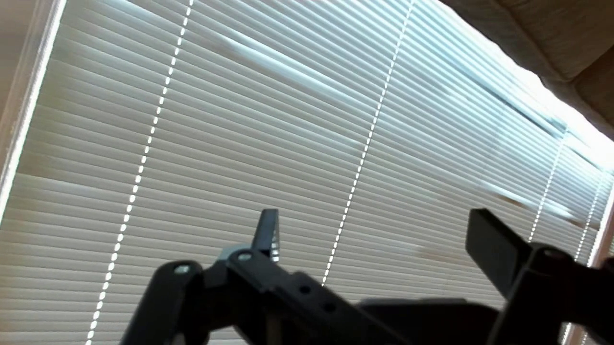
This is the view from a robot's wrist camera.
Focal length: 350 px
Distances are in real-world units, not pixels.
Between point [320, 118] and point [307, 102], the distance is 2.0 in.
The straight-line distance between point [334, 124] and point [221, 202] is 12.9 in.
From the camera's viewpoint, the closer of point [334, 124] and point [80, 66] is point [80, 66].
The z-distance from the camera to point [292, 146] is 32.0 in.
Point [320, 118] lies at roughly 32.9 in from the camera.
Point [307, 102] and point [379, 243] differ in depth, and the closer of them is point [307, 102].
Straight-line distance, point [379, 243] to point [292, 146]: 16.1 in.
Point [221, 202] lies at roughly 29.5 in from the camera.
